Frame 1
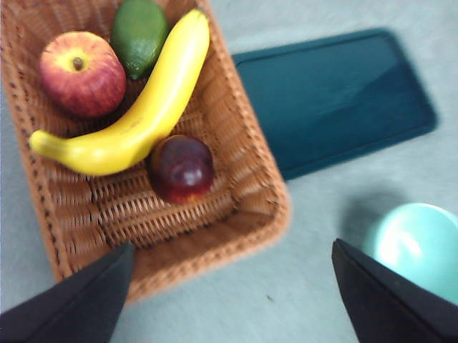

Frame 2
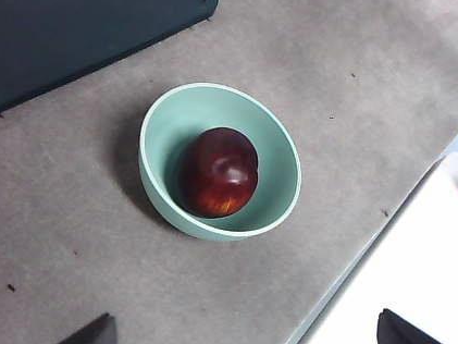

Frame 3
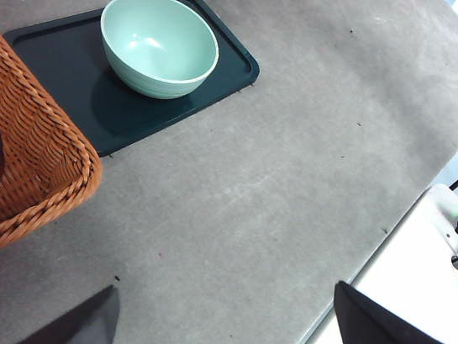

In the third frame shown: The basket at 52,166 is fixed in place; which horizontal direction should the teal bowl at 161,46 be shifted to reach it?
Left.
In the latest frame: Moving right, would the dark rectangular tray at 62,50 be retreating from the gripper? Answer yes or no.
No.
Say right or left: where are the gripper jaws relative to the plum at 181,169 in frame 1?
Right.
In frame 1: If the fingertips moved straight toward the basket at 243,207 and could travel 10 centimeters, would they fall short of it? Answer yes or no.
Yes.
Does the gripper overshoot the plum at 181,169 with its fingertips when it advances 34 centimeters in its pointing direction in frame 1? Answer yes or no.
Yes.
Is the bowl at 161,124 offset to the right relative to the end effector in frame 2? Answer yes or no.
No.
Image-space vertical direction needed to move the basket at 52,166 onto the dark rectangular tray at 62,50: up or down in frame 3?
Up.
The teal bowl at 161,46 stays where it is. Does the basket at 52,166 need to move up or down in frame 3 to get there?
Up.
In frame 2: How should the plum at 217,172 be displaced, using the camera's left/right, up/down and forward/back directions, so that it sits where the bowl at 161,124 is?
Left by 4.3 centimeters, up by 3.7 centimeters, forward by 2.2 centimeters.
